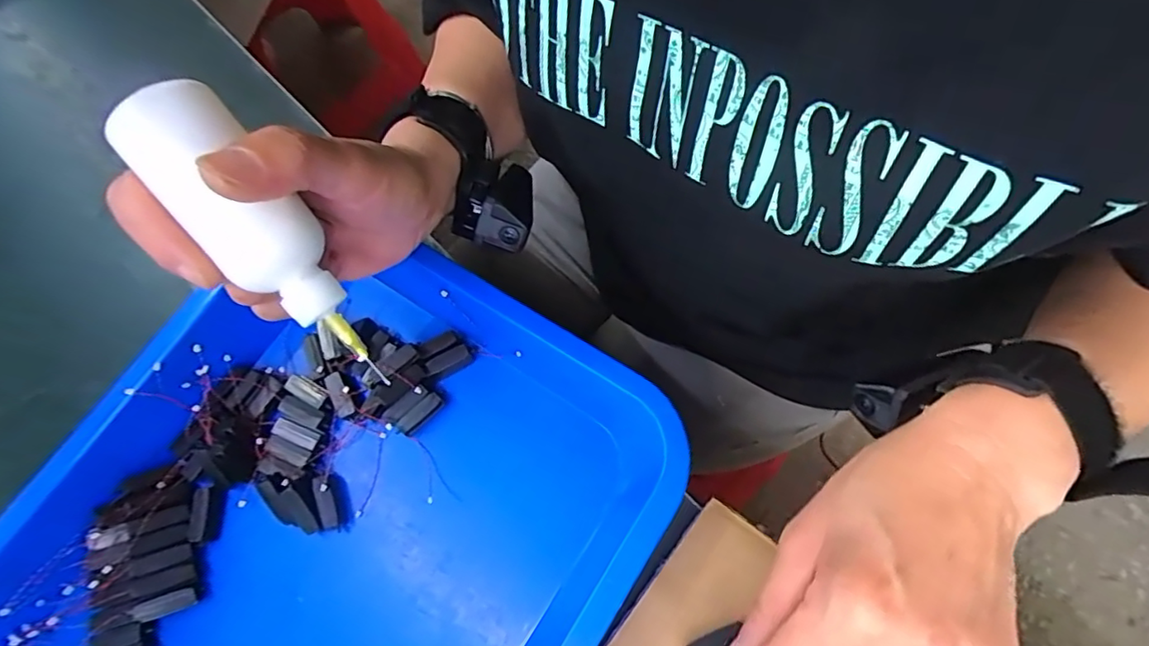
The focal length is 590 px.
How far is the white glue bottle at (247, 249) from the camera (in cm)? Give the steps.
Edges: (133, 92), (390, 384)
Actual size ~ 13.8 cm
Size in the image = sqrt((390 - 133)**2 + (384 - 92)**2) = 389 px
Distance from the camera = focal length * actual size / size in the image = 590 * 13.8 / 389 = 20.9 cm
